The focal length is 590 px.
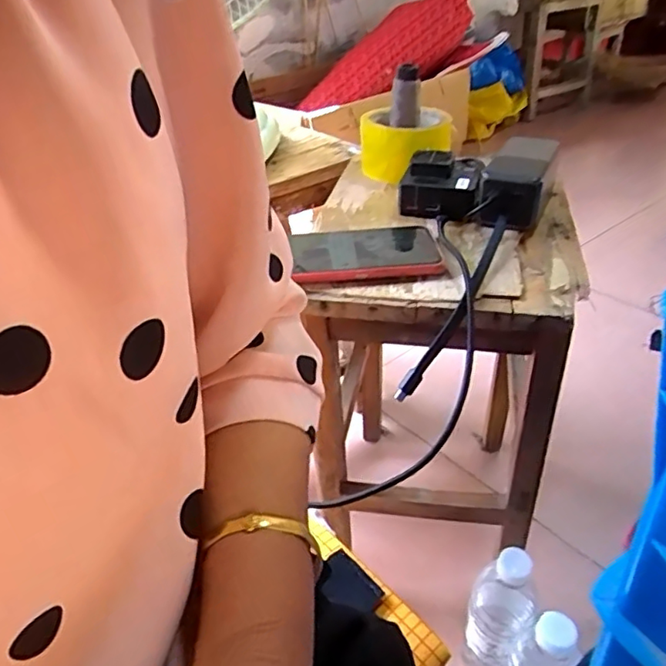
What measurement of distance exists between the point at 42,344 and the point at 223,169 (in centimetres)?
10.0

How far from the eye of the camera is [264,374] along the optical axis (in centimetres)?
27.9

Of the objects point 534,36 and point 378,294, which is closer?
point 378,294

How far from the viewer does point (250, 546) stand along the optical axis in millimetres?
223

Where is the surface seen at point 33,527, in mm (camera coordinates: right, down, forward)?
(-87, 56, 172)

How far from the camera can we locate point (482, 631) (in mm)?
569

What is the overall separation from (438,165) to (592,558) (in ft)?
1.762

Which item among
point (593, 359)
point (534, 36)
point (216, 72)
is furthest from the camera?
point (534, 36)

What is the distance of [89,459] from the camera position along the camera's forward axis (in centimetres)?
17.8

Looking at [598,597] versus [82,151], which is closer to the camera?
[82,151]

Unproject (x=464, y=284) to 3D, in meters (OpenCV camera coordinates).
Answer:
(0.100, -0.036, 0.442)

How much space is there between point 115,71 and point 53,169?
0.100ft

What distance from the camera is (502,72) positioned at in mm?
2242

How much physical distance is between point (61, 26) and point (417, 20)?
1.960 metres

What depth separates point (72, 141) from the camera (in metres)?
0.149

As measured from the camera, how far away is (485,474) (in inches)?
36.53

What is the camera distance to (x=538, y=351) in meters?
0.452

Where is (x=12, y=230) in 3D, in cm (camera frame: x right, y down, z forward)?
(-8.0, -2.6, 14.9)

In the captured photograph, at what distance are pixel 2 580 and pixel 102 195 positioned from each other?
0.113m

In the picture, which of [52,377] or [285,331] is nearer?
[52,377]

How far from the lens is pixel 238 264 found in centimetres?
24.4

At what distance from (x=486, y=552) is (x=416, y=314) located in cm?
49.3

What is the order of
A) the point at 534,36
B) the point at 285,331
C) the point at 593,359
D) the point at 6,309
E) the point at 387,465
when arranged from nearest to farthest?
the point at 6,309
the point at 285,331
the point at 387,465
the point at 593,359
the point at 534,36
